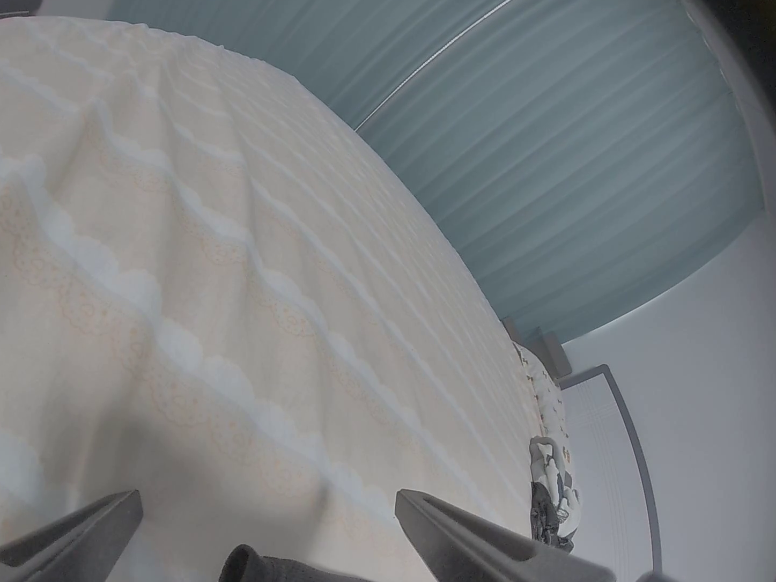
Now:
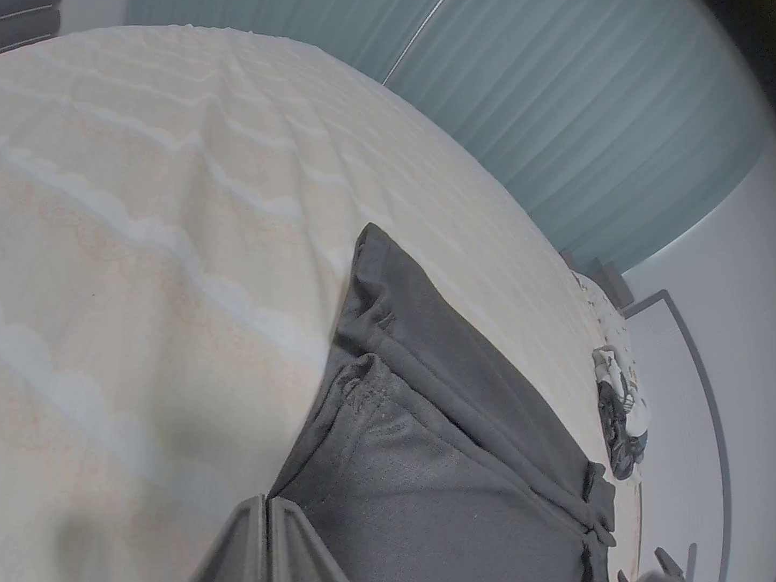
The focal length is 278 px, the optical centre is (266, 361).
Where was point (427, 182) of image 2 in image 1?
[388, 292]
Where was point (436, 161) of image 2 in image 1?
[401, 243]
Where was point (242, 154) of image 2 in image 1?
[29, 331]
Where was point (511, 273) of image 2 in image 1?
[467, 408]
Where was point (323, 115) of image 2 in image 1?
[260, 180]
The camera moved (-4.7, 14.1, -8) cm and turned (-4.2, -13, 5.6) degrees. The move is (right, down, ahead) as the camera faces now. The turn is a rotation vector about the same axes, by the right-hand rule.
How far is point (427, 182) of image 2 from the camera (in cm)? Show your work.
In image 1: (388, 292)
Lens distortion: too large to triangulate
Depth by eye ≈ 30.9 cm
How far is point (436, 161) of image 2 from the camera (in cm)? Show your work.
In image 1: (401, 243)
Lens distortion: too large to triangulate
Depth by eye ≈ 40.1 cm
